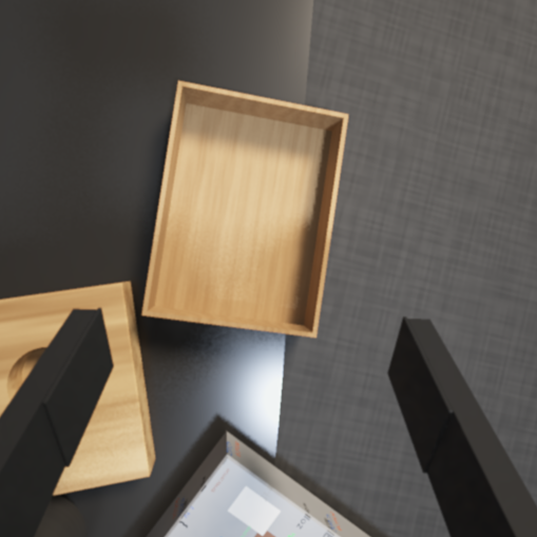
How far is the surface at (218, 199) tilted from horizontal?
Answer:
Roughly 0 deg.
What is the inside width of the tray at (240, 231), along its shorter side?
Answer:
Roughly 7cm.
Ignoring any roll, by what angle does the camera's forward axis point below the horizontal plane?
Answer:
Roughly 83 deg.
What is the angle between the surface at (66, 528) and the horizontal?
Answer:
Roughly 90 deg.
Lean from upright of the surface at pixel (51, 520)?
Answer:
Roughly 0 deg.
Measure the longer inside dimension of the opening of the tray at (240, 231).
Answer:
Roughly 9cm.
